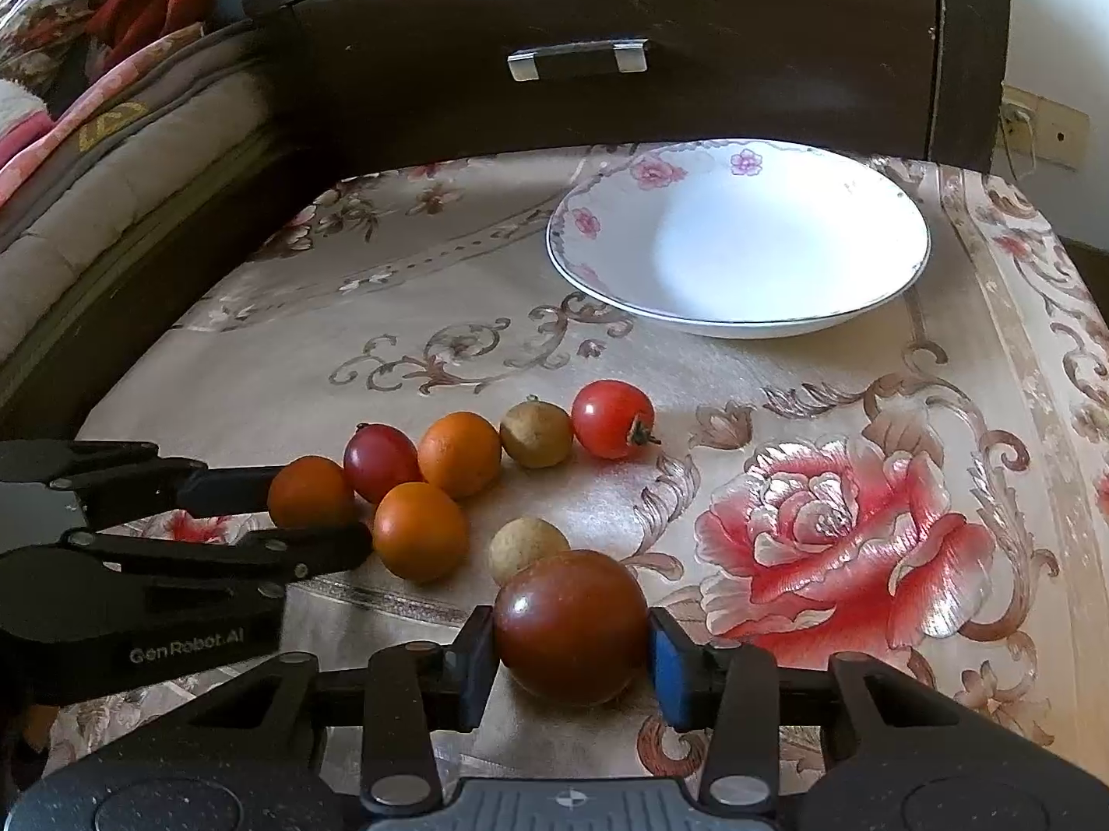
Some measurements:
Q1. Working rightmost-first in the camera view, which should be grasped before the other, the dark red round fruit located at (378, 461) or the small red cherry tomato located at (612, 415)?
A1. the small red cherry tomato

Q2. To move the white bowl located at (737, 239) off the picture by the shortest route, should it be slid left or right?
A2. right

Q3. In a mirrored, selfie-style preview of this shot, which way from the small red cherry tomato located at (612, 415) is the dark red round fruit located at (378, 461): right or left?
A3. right

Q4. To put the white bowl located at (737, 239) at the image centre by turning the camera, should the camera turn right or left?
A4. right

